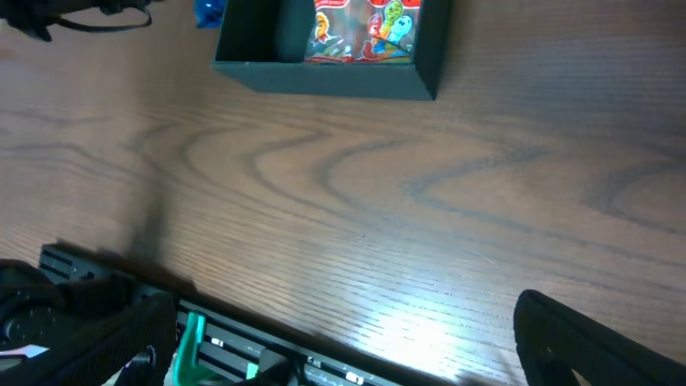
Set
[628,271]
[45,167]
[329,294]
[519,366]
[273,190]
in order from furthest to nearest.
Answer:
[45,167] → [273,190] → [329,294] → [519,366] → [628,271]

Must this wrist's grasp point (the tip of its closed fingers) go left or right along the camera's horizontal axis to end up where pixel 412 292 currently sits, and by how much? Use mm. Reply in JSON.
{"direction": "right", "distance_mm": 64}

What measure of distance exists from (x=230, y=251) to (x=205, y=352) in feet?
0.363

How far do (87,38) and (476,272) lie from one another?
0.675m

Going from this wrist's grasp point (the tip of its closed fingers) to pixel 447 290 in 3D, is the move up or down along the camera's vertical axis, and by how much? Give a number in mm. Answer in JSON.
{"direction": "down", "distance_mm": 49}

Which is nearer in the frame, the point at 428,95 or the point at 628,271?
the point at 628,271

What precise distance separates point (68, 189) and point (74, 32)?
10.53 inches

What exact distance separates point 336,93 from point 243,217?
17.0 cm

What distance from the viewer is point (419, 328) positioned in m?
0.301

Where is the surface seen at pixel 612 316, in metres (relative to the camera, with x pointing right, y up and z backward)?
(0.195, -0.090, -0.246)

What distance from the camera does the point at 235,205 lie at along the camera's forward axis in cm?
40.0

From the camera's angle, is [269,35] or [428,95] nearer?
[428,95]

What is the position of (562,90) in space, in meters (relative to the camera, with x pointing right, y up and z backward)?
(0.176, 0.080, -0.273)

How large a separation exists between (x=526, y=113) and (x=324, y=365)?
0.921 feet

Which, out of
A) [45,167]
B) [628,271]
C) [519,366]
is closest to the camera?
[628,271]

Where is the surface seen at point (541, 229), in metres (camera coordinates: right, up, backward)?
(0.157, -0.030, -0.270)

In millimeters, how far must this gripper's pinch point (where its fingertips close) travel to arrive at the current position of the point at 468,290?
225

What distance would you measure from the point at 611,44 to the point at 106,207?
2.002 feet

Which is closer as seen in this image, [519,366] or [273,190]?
[519,366]

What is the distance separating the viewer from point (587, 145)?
26.2 centimetres

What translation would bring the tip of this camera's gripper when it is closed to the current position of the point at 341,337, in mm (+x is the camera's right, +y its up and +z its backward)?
(2, -104, -236)

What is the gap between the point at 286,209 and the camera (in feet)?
1.214

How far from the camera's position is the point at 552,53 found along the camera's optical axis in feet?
0.914

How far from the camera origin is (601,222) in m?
0.254

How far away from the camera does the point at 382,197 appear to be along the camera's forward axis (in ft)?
1.074

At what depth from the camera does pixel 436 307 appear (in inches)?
11.68

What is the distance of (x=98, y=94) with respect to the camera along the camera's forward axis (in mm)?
536
